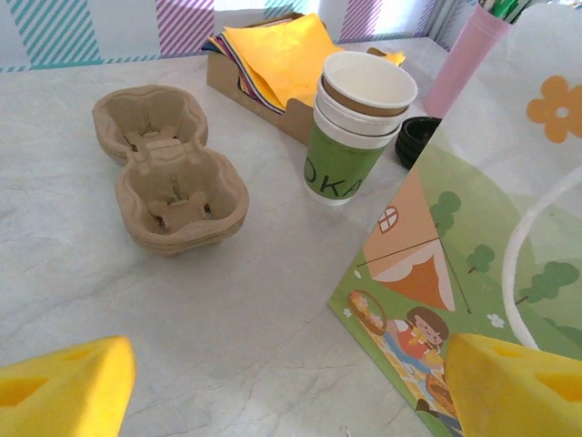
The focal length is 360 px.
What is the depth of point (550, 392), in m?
0.063
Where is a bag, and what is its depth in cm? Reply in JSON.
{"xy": [474, 248], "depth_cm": 18.6}
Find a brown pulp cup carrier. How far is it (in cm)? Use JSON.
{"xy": [183, 196], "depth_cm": 35.7}
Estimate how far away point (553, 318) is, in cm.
16.7
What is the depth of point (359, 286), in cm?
28.0
